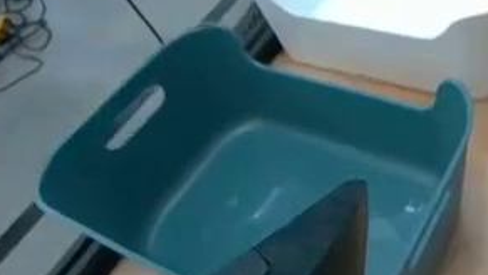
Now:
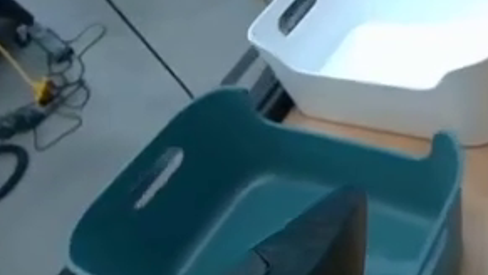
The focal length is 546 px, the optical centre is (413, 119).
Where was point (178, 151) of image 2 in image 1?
[158, 91]
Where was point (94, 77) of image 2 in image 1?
[56, 18]
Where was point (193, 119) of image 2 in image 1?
[177, 58]
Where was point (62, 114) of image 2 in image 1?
[21, 55]
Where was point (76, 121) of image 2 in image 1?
[36, 63]
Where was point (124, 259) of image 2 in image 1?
[101, 200]
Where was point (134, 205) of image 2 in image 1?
[109, 145]
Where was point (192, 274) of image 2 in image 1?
[172, 220]
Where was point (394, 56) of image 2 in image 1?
[390, 4]
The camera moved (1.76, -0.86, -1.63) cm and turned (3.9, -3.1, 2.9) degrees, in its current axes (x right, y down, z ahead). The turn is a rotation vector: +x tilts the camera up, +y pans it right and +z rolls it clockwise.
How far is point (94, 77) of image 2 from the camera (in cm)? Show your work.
Same point in image 1: (56, 18)
Lens distortion: small
Without the rotation = (56, 18) rotated by (-3.9, 3.1, -2.9) degrees = (96, 75)
Parallax in x = 96 - 94 = 2 px, too small to triangulate
Depth: about 227.9 cm
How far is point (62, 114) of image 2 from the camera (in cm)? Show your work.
Same point in image 1: (21, 55)
Lens distortion: too large to triangulate
Depth: about 213.5 cm
